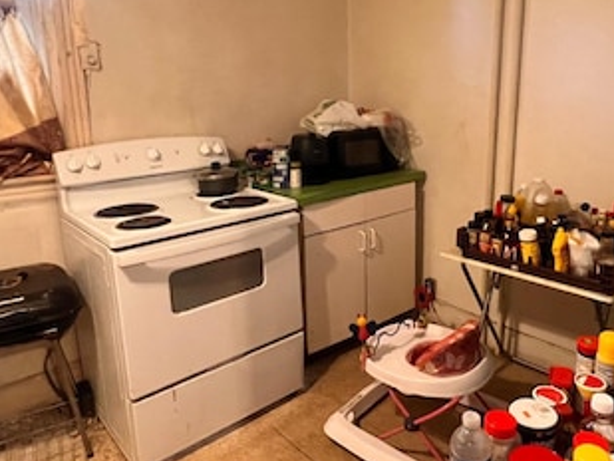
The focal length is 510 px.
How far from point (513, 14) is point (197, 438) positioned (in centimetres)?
210

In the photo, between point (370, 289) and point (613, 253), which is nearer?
point (613, 253)

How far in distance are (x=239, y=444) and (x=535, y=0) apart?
213cm

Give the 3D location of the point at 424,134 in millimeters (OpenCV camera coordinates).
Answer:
(627, -511, 2545)

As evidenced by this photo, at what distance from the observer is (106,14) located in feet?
6.86

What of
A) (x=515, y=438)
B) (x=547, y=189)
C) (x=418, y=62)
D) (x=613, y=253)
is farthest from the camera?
(x=418, y=62)

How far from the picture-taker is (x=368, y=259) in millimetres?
2480

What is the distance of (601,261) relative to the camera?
155 cm

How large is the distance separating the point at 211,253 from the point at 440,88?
4.53 ft

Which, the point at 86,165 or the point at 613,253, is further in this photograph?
the point at 86,165

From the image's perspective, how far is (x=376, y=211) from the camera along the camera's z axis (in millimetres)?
2441

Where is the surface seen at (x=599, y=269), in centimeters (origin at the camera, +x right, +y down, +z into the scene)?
(96, 12, 155)

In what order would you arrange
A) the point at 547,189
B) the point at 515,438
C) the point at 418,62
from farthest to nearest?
the point at 418,62 → the point at 547,189 → the point at 515,438

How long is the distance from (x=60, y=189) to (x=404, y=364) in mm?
1433

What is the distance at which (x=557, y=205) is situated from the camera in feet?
6.37

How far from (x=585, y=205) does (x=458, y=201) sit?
2.33ft

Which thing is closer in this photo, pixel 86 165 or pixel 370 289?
pixel 86 165

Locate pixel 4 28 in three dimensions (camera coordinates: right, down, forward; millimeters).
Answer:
(-1056, -739, 1935)

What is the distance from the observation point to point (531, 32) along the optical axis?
2013 mm

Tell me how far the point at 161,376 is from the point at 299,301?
0.58 metres

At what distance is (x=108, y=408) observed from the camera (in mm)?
2073

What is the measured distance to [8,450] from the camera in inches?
82.6

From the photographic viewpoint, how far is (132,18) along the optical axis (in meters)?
2.15
